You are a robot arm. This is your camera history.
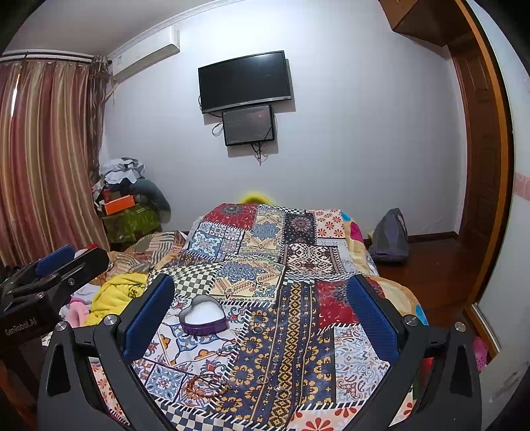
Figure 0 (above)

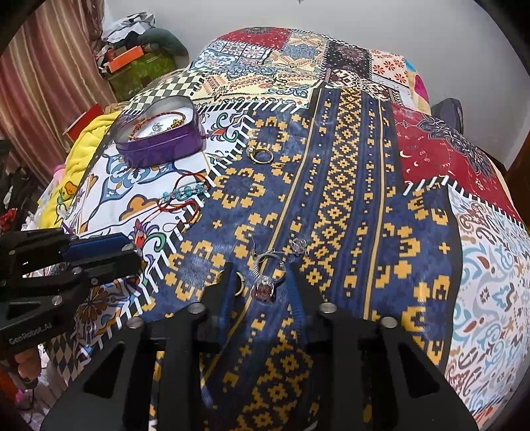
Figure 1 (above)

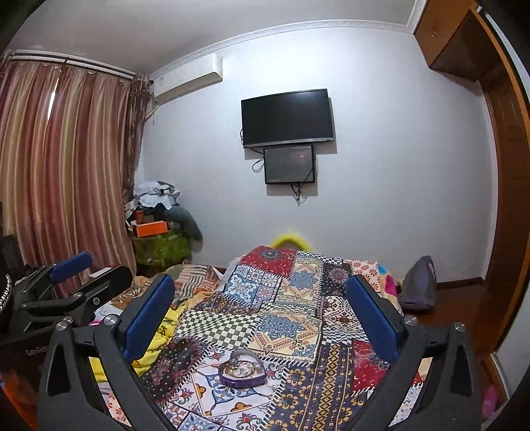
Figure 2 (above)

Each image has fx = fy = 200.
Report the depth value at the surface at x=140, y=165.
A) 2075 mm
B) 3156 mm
A
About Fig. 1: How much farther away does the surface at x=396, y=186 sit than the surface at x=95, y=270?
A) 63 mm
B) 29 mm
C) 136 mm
B
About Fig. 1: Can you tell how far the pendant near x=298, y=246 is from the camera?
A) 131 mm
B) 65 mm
A
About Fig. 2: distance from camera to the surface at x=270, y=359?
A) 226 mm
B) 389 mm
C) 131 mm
B
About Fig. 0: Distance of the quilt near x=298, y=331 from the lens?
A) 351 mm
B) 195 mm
A
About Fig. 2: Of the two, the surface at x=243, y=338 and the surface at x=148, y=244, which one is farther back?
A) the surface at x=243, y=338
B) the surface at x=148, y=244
B
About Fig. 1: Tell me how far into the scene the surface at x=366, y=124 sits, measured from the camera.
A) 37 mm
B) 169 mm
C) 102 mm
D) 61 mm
B
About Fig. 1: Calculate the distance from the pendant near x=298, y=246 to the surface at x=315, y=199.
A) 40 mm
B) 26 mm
A
